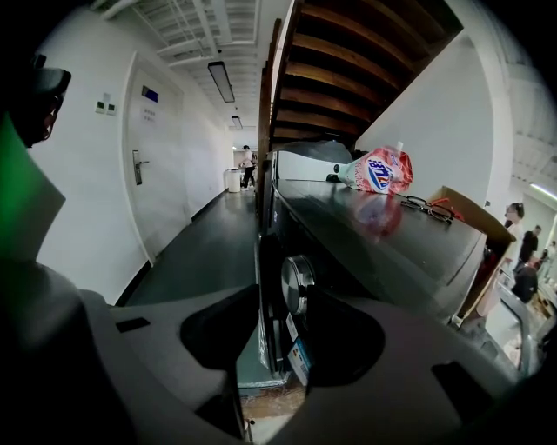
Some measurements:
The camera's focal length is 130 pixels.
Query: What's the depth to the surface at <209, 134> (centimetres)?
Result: ~261.5 cm
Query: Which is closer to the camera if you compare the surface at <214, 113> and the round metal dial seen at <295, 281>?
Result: the round metal dial seen at <295, 281>
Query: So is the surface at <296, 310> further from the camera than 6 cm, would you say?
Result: yes
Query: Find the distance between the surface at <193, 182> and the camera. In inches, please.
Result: ~83.5 in
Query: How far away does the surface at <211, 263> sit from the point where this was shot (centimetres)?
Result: ~121.1 cm
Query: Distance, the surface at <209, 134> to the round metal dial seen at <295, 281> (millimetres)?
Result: ~3745 mm
